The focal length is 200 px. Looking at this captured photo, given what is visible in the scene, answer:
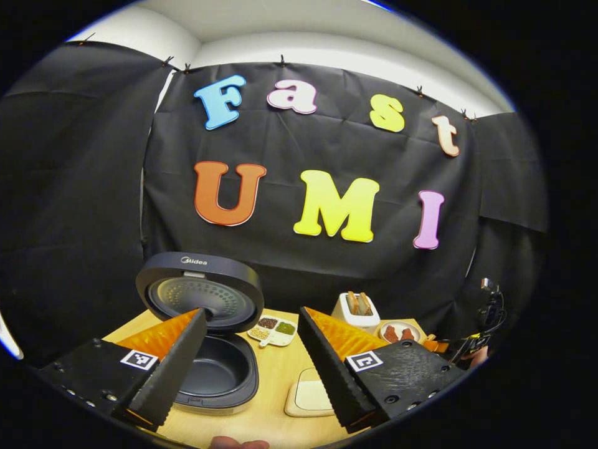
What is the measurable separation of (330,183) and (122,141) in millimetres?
914

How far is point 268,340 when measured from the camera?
51.1cm

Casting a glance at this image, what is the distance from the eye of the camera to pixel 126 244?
636 mm

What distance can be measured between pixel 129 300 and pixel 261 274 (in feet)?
2.279

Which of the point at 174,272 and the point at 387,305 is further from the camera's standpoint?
the point at 387,305

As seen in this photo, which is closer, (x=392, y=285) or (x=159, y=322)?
(x=159, y=322)

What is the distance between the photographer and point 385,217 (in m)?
0.793

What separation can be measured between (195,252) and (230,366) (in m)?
0.598

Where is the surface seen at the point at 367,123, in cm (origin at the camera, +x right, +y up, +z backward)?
(32.3, 49.4, -73.4)

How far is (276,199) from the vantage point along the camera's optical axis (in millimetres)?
792

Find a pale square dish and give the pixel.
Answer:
[312, 396]

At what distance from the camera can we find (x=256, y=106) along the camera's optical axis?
733mm

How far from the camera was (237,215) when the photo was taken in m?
0.789

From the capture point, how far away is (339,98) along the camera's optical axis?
72.1 cm

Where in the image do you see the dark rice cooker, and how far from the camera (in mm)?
(220, 374), 300 mm

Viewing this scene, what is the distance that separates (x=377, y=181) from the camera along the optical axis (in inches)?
30.47

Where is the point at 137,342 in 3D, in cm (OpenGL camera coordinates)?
(-8.0, -7.3, -6.0)

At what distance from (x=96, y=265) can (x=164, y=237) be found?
37.4 cm

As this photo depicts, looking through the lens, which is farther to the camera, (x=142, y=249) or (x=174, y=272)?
(x=142, y=249)
